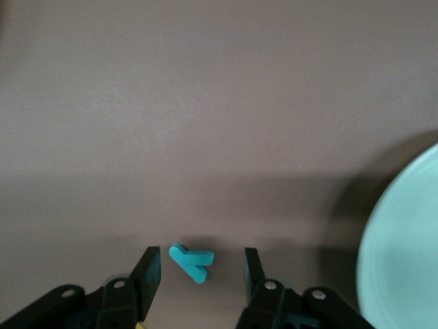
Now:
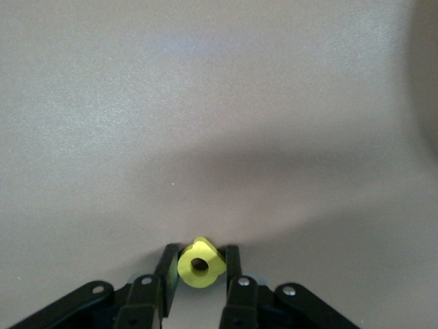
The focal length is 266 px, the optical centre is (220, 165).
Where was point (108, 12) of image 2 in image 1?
[118, 146]
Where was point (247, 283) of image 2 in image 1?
on the gripper
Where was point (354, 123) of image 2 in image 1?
[273, 271]
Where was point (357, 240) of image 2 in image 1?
out of view
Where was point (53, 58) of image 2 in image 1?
[73, 165]
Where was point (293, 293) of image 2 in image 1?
on the gripper
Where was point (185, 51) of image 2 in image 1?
[163, 187]
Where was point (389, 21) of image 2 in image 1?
[317, 207]
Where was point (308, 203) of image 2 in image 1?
[224, 318]
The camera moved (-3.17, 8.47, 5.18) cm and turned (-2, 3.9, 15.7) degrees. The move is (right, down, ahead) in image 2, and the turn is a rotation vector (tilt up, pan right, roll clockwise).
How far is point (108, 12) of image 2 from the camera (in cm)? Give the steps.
In image 1: (118, 146)
Lens distortion: small
Corrected for the turn = (118, 146) rotated by (2, -3.9, -15.7) degrees = (94, 168)
Disparity in y = 168 - 12 = 156 px
Pixels from centre = 168 - 165 = 3 px
Depth = (focal length * move down - pixels from centre * move ahead) / disparity = (266 * 8.47 - 3 * 5.18) / 156 = (2253.02 - 15.54) / 156 = 2237.48 / 156 = 14.3 cm
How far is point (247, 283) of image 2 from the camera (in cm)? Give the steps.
In image 1: it moves with the camera, so can't triangulate
Depth: about 11.5 cm
